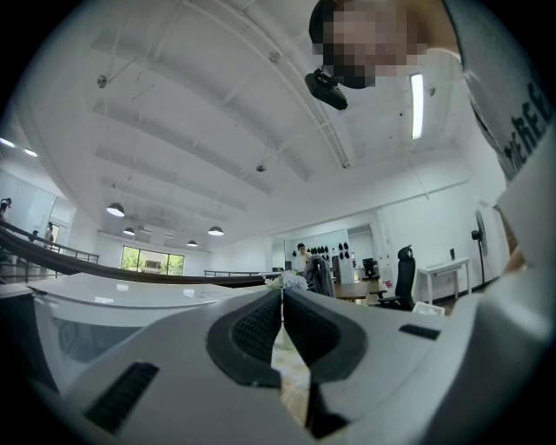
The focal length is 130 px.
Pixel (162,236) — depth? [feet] 15.3 feet
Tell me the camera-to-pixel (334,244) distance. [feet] 16.0 feet
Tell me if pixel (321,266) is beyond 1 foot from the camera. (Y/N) Y
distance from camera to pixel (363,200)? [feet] 8.9 feet
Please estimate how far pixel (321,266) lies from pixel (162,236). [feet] 21.9 feet
